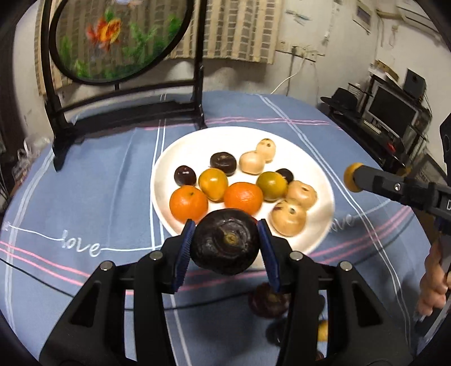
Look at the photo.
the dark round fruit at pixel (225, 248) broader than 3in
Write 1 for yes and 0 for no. 0
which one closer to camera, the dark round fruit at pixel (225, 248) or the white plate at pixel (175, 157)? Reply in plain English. The dark round fruit, by the look of it.
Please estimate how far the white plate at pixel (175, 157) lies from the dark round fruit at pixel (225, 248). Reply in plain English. I get 7.4in.
